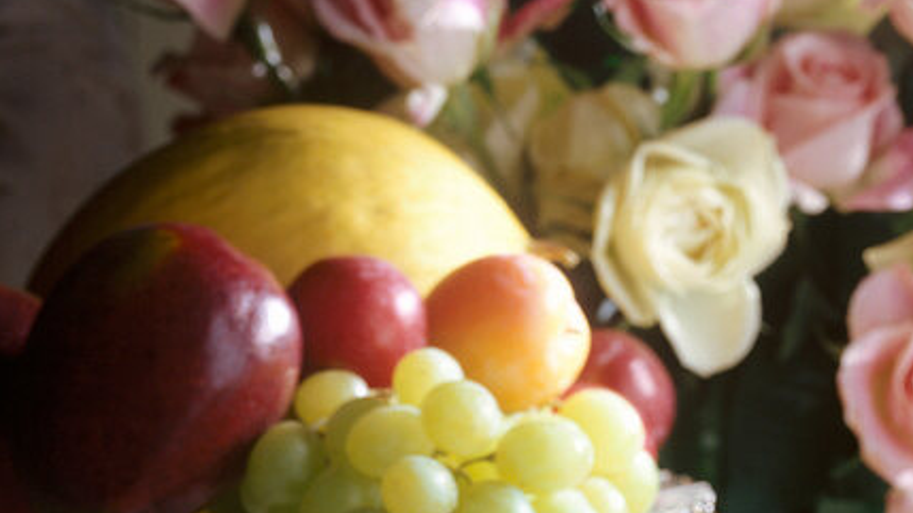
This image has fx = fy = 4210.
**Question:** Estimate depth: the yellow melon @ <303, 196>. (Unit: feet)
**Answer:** About 4.5 feet

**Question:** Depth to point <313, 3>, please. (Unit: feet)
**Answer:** About 4.9 feet

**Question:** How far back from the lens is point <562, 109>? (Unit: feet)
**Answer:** About 4.8 feet

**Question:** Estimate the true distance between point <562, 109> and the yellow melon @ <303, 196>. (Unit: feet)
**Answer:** About 0.5 feet

